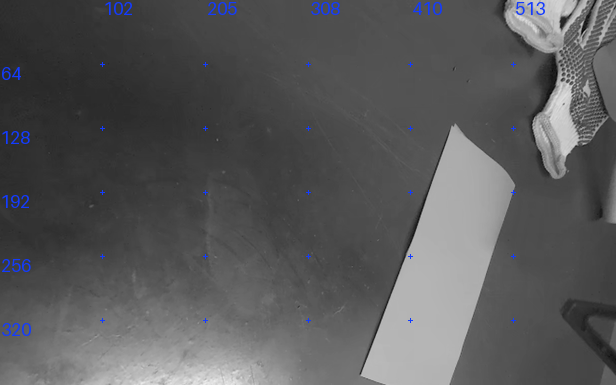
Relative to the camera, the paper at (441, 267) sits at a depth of 28.7 cm.
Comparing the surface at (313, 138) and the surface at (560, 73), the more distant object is the surface at (560, 73).
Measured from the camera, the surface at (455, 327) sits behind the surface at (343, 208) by 7.7 cm.
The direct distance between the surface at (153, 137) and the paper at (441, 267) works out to 23.9 cm.
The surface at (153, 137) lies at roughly 16.4 cm from the camera.
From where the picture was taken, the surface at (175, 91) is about 16.9 cm away.
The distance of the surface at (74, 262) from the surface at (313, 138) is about 14.0 cm.
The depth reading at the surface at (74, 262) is 14.6 cm.
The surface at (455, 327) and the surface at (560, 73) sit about 24.2 cm from each other.
